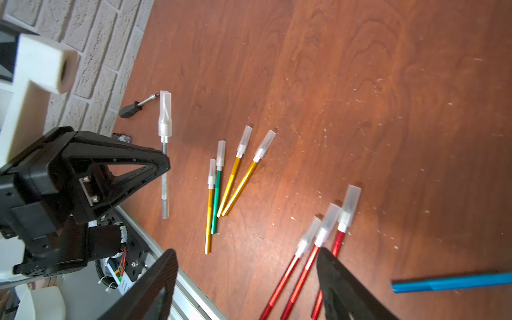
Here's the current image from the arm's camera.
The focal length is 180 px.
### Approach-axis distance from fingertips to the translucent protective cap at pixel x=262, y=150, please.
17.0 cm

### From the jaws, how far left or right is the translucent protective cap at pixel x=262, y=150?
right 1.9 cm

